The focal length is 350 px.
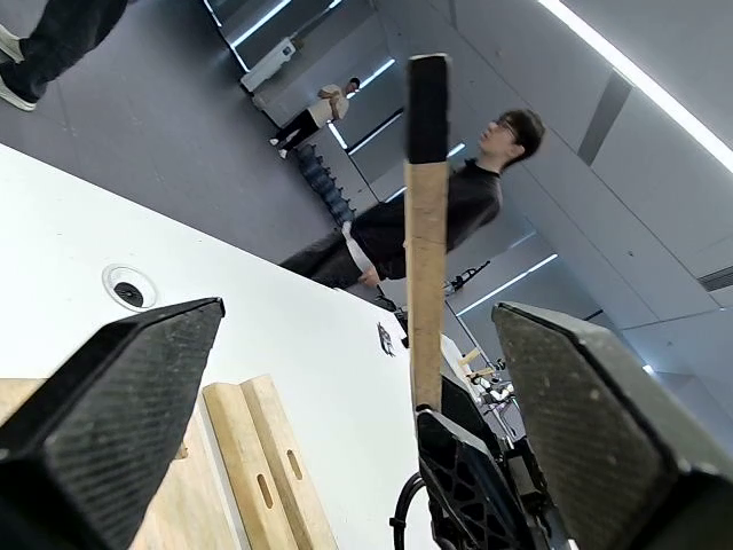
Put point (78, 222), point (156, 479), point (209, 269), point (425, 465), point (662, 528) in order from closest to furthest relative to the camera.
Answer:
point (662, 528), point (156, 479), point (425, 465), point (78, 222), point (209, 269)

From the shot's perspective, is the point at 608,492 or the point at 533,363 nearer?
the point at 608,492

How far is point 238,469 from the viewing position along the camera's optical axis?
316mm

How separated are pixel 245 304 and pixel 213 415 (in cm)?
21.2

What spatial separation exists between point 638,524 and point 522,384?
0.121 ft

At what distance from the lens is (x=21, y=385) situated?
0.197 m

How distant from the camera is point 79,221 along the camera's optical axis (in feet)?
1.108

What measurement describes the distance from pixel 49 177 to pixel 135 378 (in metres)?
0.403

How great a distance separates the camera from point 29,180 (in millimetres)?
312

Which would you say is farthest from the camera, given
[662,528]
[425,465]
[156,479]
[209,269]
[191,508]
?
[209,269]

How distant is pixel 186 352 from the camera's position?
80 mm

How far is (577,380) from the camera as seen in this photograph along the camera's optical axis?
6.1cm

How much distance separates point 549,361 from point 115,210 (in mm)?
465

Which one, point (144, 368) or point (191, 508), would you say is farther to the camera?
point (191, 508)

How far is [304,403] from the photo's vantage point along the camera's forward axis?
19.84 inches

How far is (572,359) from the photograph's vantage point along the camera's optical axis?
6.4 centimetres

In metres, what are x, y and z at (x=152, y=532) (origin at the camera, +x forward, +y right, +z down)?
(0.215, -0.133, 0.148)

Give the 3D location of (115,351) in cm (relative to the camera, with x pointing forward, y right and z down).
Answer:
(5.9, -4.3, 1.0)

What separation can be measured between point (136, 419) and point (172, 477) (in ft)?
0.767

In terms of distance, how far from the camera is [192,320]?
0.275ft

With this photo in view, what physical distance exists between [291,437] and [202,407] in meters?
0.107

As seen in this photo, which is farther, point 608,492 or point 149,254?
point 149,254

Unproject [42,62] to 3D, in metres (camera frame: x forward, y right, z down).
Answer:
(1.277, -1.228, -0.876)
